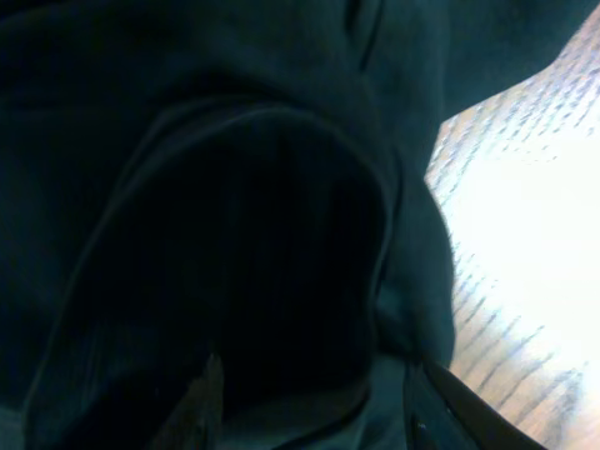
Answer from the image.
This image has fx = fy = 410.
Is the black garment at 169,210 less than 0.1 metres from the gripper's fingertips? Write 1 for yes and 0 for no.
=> 1
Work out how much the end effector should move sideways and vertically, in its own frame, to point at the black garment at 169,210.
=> left 0.035 metres / up 0.029 metres
